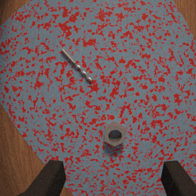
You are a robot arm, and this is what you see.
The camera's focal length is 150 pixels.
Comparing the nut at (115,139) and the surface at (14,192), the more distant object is the surface at (14,192).
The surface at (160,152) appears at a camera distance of 196 millimetres.
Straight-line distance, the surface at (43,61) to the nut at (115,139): 137 millimetres.
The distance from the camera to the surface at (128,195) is 214 millimetres.
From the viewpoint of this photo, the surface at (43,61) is 182 millimetres away.
